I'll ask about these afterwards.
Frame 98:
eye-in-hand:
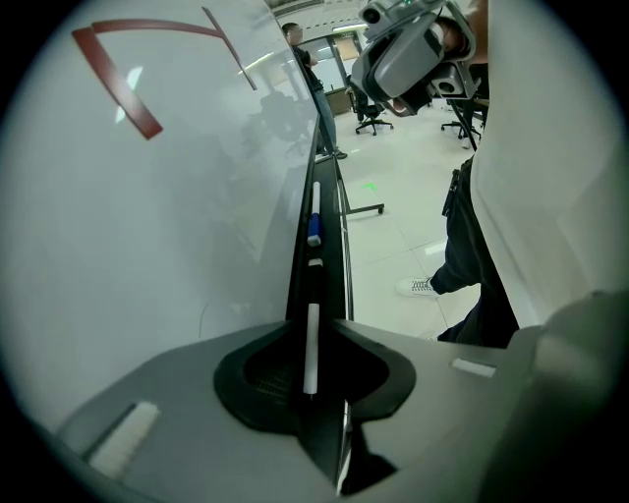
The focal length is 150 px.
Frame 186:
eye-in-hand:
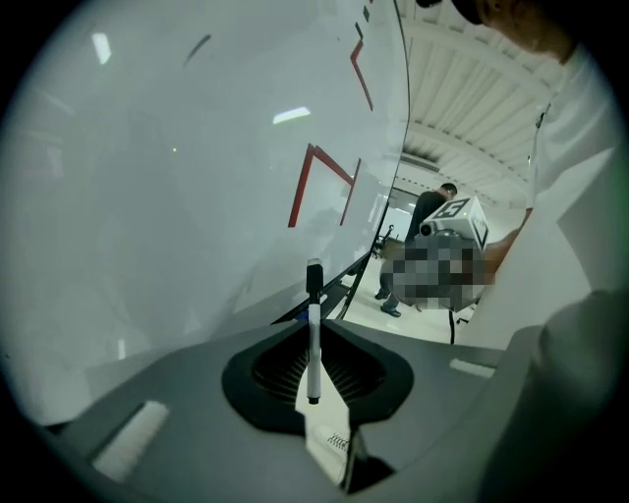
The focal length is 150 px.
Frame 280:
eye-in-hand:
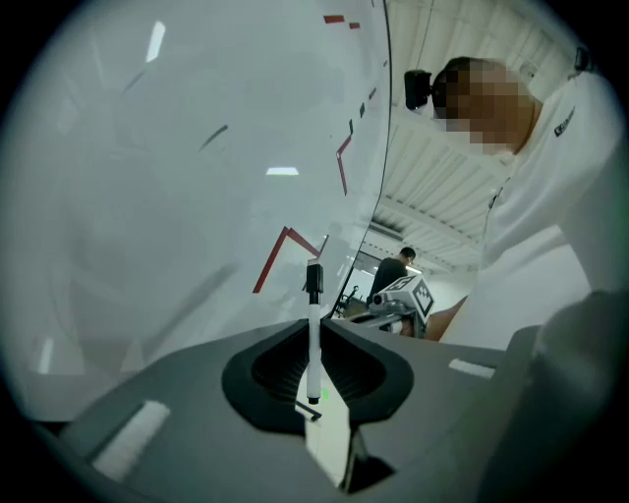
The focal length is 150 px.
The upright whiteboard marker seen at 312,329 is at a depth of 11 centimeters.
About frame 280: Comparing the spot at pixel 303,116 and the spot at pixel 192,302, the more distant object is the spot at pixel 303,116.
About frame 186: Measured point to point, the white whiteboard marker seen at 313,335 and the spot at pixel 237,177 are 12 centimeters apart.
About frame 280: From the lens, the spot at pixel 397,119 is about 121 centimeters away.
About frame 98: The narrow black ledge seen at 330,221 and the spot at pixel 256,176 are 9 centimeters apart.
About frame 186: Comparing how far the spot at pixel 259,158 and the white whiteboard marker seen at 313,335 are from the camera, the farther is the white whiteboard marker seen at 313,335.
